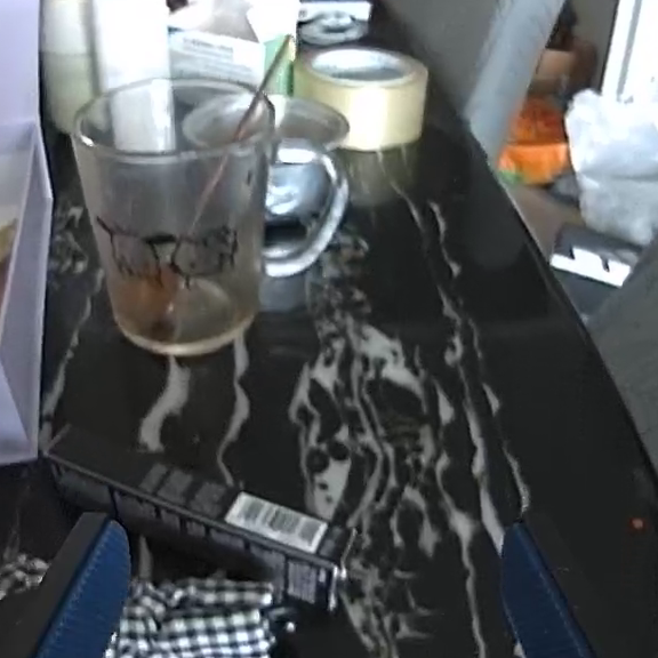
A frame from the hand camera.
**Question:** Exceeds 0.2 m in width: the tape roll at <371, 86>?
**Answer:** No

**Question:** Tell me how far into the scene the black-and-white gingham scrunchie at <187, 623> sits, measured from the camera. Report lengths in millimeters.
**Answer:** 203 mm

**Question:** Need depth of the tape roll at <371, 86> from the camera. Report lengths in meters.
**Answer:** 0.474 m

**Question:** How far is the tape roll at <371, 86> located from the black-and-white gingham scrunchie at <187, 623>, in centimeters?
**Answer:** 38.8 cm

